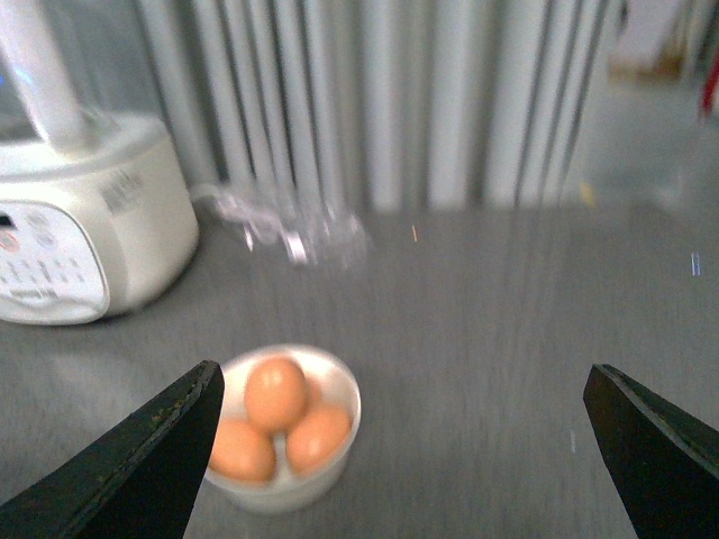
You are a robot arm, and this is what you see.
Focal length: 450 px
How far forward along the gripper's axis does the bowl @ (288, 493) sit relative to the gripper's fingertips (centimeters)? Leave out the unit.
Answer:
8.6
displacement to the egg @ (243, 454), fingertip origin, gripper axes
Give it in centimeters. Leave out the unit. Positive means right and down and forward.
Answer:
(-8.2, 16.9, 11.1)
Teleop check: in the wrist view, should I jog up or down to line up with the bowl, and how far (centimeters)? Leave out the unit. Positive means down.
Answer:
17.3
Is the bowl leftwards compared to the claw? Return a boolean.
Answer:
True
